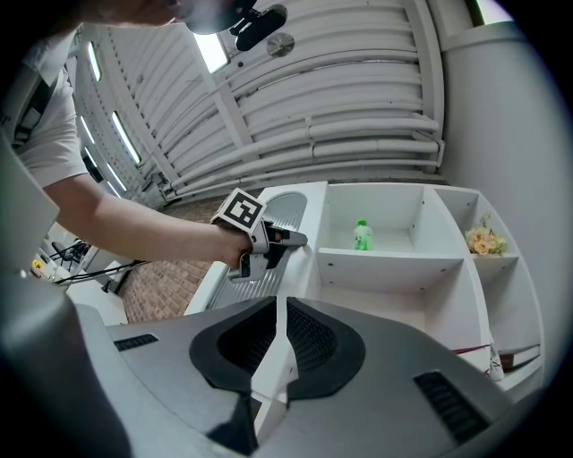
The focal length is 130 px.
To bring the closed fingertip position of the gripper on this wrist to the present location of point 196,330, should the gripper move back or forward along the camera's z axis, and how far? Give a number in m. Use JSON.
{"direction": "back", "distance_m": 0.054}

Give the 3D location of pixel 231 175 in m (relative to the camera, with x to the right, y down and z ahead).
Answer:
(-0.603, -0.618, 1.423)

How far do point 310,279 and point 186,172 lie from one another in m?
2.919

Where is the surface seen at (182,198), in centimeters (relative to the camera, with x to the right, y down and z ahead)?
(-214.8, -66.9, 241.4)

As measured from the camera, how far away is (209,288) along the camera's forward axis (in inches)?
13.09

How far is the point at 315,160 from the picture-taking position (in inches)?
42.30

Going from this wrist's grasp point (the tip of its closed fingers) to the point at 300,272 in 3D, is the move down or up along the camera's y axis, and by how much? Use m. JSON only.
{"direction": "down", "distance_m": 0.041}

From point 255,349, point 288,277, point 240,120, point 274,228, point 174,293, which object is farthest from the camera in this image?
point 240,120

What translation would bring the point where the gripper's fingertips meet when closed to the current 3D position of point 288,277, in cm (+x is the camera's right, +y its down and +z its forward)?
(1.7, 5.3, 18.4)

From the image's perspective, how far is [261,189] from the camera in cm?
148.3

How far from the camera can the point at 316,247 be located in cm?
33.2

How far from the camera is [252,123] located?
1270mm

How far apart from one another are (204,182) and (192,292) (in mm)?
1451

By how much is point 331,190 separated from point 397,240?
371 millimetres

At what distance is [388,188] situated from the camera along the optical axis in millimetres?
433

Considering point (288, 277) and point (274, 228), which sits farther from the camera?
point (288, 277)

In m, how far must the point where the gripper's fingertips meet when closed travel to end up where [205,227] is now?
0.163

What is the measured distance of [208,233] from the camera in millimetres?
199

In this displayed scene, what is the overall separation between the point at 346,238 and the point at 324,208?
0.782ft

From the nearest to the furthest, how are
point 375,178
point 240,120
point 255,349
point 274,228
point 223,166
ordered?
point 255,349
point 274,228
point 375,178
point 240,120
point 223,166

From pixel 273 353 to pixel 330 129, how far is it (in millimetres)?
1181

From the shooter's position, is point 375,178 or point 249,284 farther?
point 375,178

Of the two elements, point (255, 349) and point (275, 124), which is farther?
point (275, 124)

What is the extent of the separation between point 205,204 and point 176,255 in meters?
1.858

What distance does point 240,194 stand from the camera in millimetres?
227

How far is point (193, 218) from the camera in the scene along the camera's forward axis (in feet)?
4.988

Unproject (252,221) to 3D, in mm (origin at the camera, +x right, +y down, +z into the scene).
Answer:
(-53, -14, 224)
